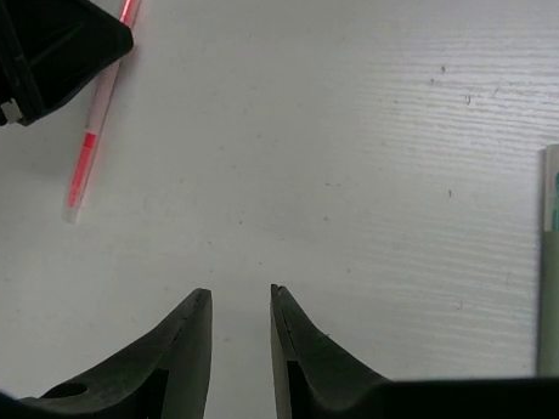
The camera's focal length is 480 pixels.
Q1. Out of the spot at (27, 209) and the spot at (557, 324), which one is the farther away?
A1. the spot at (27, 209)

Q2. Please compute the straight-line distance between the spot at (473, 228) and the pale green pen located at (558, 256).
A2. 1.4 inches

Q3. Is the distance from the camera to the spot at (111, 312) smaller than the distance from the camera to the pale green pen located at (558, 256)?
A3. no

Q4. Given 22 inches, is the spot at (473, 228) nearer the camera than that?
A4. yes

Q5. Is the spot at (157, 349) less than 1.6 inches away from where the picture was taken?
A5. no

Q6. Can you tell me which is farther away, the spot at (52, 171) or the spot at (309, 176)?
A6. the spot at (52, 171)

